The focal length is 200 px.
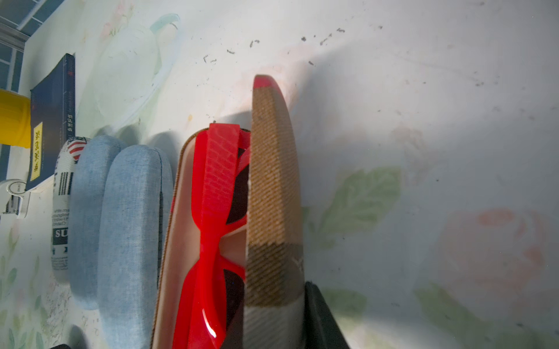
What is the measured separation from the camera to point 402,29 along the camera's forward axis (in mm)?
118

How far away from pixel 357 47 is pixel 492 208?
0.112 m

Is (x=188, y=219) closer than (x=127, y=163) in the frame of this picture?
Yes

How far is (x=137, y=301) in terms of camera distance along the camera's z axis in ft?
0.487

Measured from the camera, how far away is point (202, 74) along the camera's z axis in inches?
7.52

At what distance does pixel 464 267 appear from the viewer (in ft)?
0.313

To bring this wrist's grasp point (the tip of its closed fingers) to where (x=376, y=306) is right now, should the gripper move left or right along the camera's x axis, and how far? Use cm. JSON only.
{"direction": "right", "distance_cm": 5.2}

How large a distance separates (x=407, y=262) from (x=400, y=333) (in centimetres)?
3.5

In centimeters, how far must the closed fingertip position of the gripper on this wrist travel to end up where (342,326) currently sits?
5.1

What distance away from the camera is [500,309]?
89mm

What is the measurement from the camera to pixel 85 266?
17.8 cm

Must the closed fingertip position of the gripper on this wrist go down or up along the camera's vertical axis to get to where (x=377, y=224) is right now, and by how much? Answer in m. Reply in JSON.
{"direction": "up", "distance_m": 0.027}

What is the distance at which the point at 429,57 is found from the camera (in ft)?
0.362

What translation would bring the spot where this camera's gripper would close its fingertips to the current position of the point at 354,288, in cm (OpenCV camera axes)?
(4.2, 0.9, 2.0)

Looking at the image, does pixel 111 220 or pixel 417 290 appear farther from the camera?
pixel 111 220

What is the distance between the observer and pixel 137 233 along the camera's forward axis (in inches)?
6.07

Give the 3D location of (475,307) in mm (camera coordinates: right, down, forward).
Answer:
(91, 56, 92)

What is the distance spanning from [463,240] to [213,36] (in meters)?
0.239

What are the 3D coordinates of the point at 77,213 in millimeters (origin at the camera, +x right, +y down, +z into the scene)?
(-199, 30, 190)

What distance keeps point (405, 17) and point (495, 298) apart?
5.77 inches

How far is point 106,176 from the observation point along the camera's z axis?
0.181 meters

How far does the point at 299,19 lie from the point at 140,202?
0.184 metres

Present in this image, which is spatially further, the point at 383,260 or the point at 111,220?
the point at 111,220

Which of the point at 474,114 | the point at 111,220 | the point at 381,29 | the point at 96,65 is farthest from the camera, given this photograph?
the point at 96,65

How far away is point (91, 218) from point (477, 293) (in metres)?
0.282

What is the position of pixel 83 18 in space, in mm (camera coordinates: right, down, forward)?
(-336, -257, 335)

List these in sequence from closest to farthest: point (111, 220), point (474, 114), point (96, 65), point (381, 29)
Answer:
point (474, 114) → point (381, 29) → point (111, 220) → point (96, 65)
